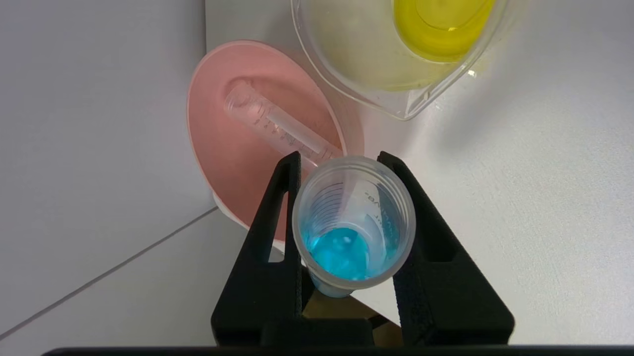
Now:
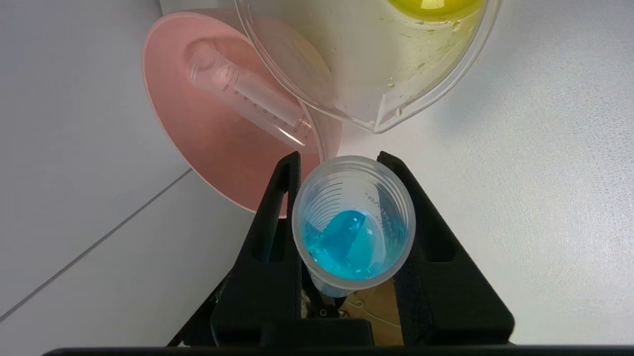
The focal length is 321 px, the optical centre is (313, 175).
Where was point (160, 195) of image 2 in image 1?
[175, 234]
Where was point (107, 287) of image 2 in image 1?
[104, 328]
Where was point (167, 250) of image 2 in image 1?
[171, 297]
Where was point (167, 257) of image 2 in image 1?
[169, 305]
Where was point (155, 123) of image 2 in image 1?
[183, 161]
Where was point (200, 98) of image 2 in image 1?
[232, 131]
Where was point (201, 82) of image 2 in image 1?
[236, 113]
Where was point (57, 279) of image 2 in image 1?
[58, 307]
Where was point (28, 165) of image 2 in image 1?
[65, 180]
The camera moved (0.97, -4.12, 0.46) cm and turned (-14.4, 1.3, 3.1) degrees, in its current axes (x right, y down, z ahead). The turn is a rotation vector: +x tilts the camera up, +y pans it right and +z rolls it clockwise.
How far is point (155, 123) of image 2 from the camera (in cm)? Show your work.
Match in image 1: (183, 161)
Lens distortion: small
With the camera's turn undone = (183, 161) rotated by (14.4, -1.3, -3.1) degrees = (166, 85)
Parallax in y = 85 − 123 = -38 px
Pixels from centre = 85 − 175 = -90 px
Depth = (focal length × move down − pixels from centre × move ahead) / parallax = (321 × (-4.12) − (-90) × 0.46) / (-38) = (-1322.52 − (-41.4)) / (-38) = -1281.12 / (-38) = 33.7 cm
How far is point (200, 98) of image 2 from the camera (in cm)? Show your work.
Match in image 1: (232, 131)
Lens distortion: small
With the camera's turn undone = (232, 131) rotated by (14.4, -1.3, -3.1) degrees = (214, 49)
Parallax in y = 49 − 98 = -49 px
Pixels from centre = 49 − 175 = -126 px
Depth = (focal length × move down − pixels from centre × move ahead) / parallax = (321 × (-4.12) − (-126) × 0.46) / (-49) = (-1322.52 − (-57.96)) / (-49) = -1264.56 / (-49) = 25.8 cm
